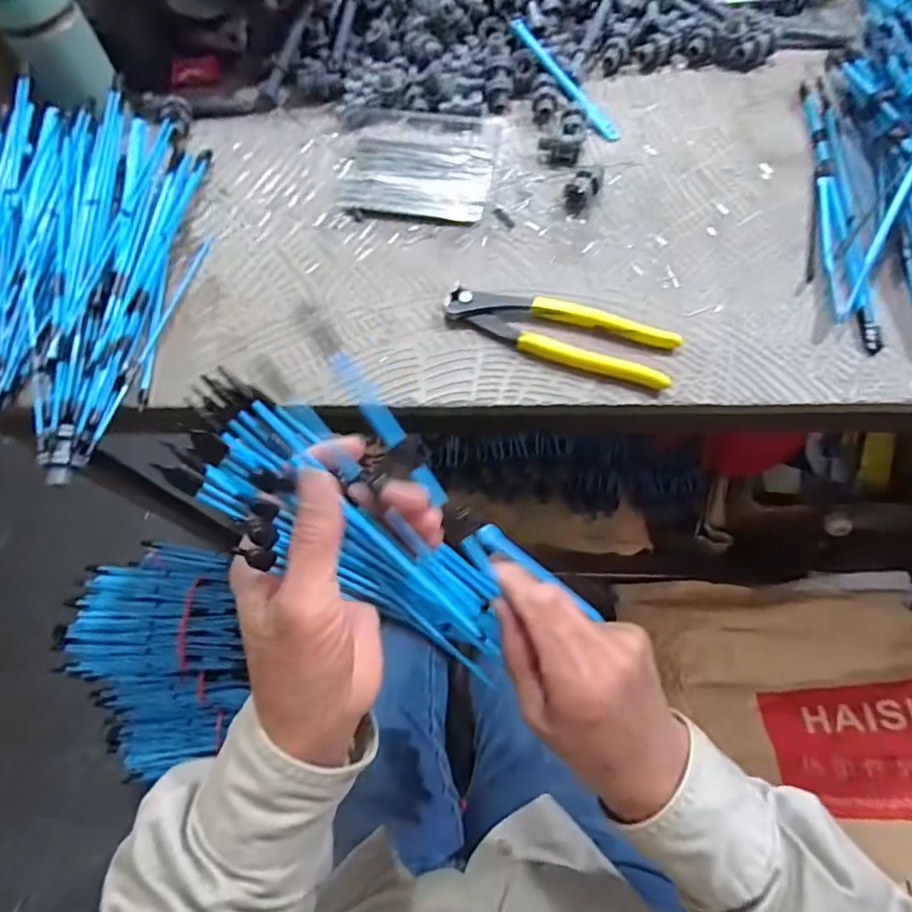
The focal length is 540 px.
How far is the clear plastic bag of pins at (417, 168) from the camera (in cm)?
47.8
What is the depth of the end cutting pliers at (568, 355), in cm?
38.6
